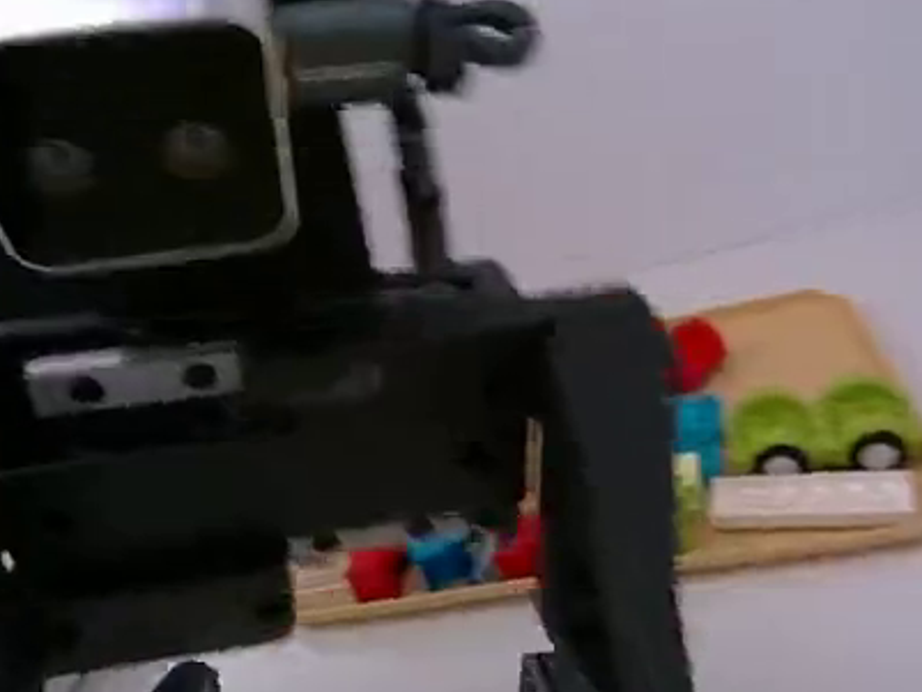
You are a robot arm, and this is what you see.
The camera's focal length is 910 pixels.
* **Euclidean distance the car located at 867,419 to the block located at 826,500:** 6 cm
